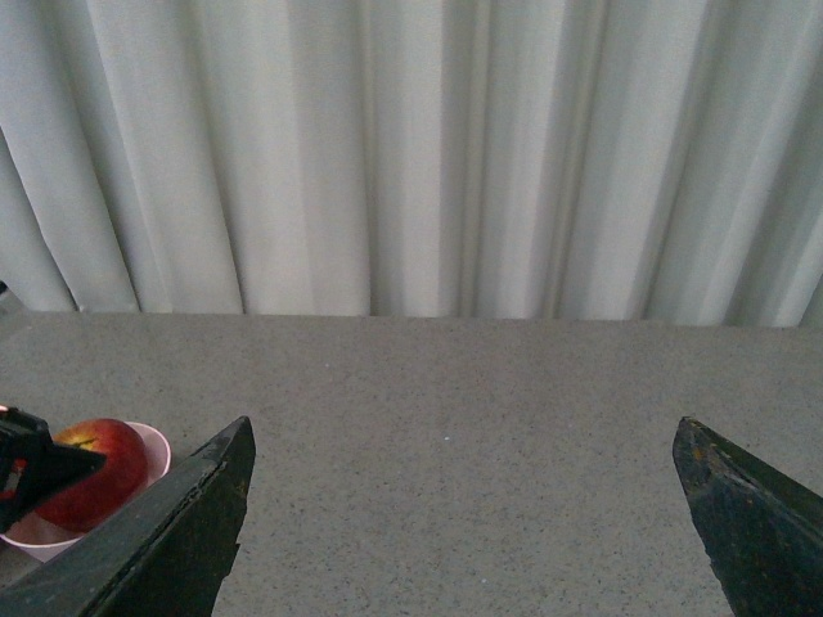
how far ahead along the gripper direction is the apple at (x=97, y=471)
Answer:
The apple at (x=97, y=471): 17.9 centimetres.
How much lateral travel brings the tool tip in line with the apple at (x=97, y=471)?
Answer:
Just about 23.2 centimetres to the left.
